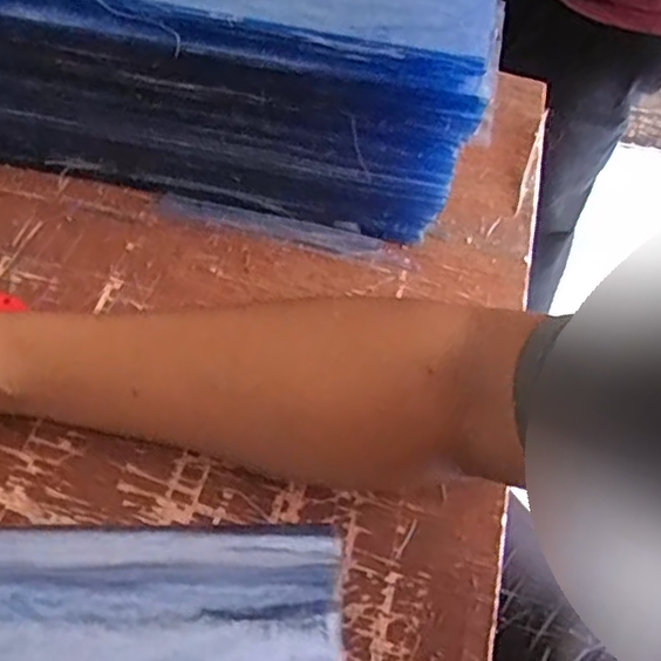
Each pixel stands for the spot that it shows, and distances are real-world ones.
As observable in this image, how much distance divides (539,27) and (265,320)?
563 millimetres

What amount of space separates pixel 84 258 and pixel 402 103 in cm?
22.6

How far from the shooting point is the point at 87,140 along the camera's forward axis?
0.469 meters

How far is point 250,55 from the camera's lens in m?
0.386

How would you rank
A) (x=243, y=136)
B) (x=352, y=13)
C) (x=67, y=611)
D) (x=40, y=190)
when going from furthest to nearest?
(x=40, y=190), (x=243, y=136), (x=352, y=13), (x=67, y=611)

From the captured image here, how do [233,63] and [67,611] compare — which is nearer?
[67,611]

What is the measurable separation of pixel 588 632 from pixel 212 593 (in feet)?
1.099

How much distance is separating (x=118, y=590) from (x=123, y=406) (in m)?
0.086

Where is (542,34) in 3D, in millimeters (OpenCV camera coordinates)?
(226, -317, 765)

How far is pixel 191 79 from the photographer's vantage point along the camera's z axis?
1.346ft

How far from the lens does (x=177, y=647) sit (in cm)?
34.6

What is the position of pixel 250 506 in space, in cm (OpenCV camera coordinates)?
(-4.3, 9.4, 39.9)

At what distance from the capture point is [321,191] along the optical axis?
1.554 feet

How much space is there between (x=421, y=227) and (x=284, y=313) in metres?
0.155

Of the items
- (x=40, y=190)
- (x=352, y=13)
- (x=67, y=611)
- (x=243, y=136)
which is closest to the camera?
(x=67, y=611)

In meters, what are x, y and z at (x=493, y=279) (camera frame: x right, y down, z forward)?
(0.111, -0.035, 0.499)

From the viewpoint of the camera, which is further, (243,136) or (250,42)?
(243,136)

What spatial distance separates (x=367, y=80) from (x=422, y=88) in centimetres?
3.0

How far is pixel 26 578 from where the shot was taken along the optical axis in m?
0.344

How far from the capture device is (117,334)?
364mm

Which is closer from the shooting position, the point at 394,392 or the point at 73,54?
the point at 394,392

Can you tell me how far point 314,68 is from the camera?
38.8 centimetres

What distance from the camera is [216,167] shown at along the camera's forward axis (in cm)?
47.3
